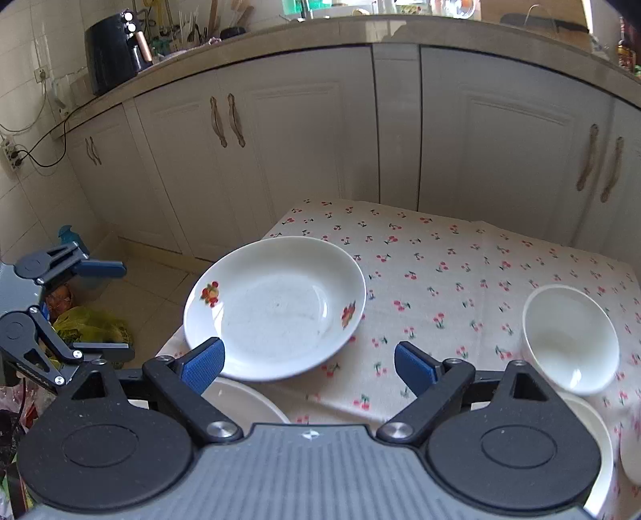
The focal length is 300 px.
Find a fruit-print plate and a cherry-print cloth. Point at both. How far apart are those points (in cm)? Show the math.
Fruit-print plate: at (283, 302), depth ~ 31.5 cm
Cherry-print cloth: at (450, 286), depth ~ 29.9 cm
Difference across the image ~ 18.1 cm
Depth difference = 31.5 - 29.9 = 1.6 cm
Total distance = sqrt(difference across the image**2 + depth difference**2) = sqrt(18.1**2 + 1.6**2) = 18.2 cm
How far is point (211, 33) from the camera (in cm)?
88.4
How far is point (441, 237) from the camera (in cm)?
35.9
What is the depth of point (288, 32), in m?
0.406
